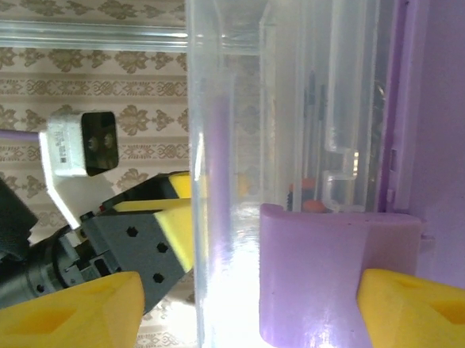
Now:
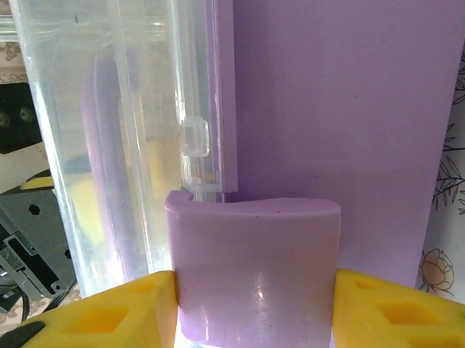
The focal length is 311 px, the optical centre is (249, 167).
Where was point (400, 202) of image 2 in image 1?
out of view
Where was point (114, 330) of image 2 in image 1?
on the gripper
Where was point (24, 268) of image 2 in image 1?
hidden
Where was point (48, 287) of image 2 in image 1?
hidden
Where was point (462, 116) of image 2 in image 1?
out of view
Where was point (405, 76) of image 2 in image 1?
out of view
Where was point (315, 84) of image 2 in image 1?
out of view
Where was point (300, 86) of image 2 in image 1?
out of view
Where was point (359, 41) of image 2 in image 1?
out of view
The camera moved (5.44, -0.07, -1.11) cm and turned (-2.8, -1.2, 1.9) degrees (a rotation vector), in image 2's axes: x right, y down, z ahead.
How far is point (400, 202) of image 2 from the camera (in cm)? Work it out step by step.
Same point in image 1: out of view, so can't triangulate
Depth by eye ≈ 10.2 cm
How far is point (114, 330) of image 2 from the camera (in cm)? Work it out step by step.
Same point in image 1: it moves with the camera, so can't triangulate
Depth by eye ≈ 6.0 cm
